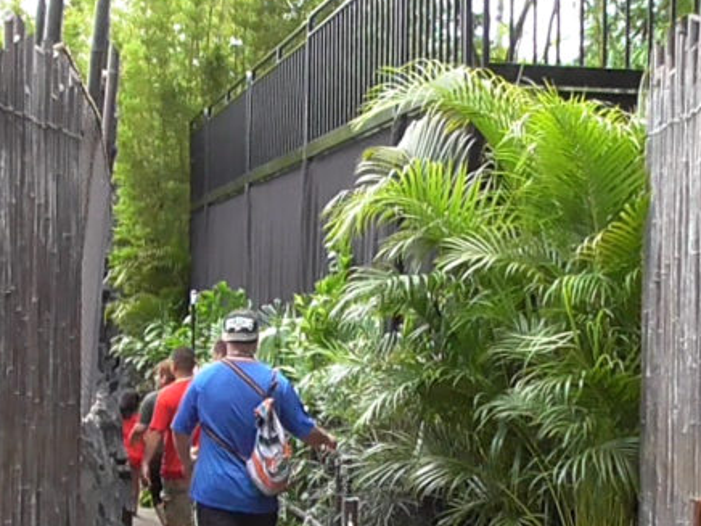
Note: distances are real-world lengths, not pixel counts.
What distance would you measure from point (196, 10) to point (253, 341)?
466 inches

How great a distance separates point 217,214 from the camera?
16.1 m

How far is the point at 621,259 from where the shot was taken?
5.90 m

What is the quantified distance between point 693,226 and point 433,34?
138 inches

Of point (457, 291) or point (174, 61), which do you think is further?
point (174, 61)

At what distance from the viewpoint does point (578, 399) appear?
230 inches

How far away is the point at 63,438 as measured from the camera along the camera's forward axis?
5454 mm

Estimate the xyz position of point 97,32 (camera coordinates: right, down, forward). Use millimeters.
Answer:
(-1851, -1681, 10660)

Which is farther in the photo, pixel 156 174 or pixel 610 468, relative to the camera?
pixel 156 174

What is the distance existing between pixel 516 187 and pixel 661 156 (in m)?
1.15

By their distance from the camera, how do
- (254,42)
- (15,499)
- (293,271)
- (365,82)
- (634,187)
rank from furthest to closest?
(254,42), (293,271), (365,82), (634,187), (15,499)

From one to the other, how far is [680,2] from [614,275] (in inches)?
262

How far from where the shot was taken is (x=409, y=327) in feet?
22.0

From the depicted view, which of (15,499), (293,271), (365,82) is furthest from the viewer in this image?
(293,271)

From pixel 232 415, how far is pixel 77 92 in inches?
65.5

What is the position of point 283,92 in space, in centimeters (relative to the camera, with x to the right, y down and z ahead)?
(-57, -145, 1253)

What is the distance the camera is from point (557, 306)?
599 centimetres

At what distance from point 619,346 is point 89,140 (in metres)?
2.97

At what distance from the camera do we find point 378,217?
7.71 m

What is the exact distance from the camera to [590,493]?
19.6ft

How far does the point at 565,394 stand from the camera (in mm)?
5820

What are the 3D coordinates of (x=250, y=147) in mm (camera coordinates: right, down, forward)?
(-958, -1101, 13931)

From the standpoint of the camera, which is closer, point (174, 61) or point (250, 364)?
point (250, 364)
